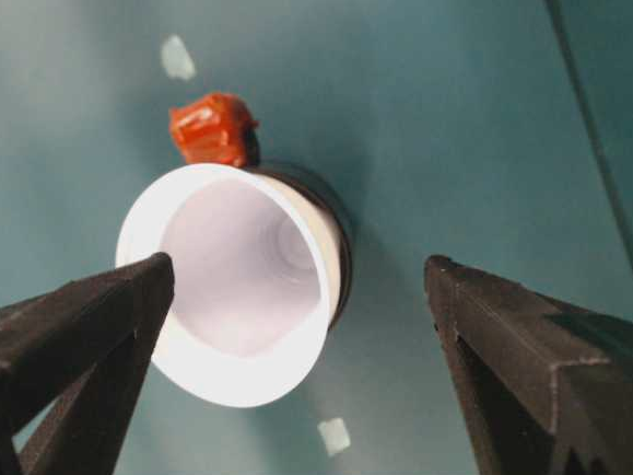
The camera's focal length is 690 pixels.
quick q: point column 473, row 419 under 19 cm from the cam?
Yes.
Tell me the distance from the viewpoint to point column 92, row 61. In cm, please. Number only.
30.8
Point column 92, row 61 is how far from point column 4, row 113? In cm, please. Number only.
4.8
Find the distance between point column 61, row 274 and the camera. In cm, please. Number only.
32.4
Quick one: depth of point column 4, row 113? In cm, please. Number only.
31.5
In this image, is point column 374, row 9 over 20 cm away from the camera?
Yes.
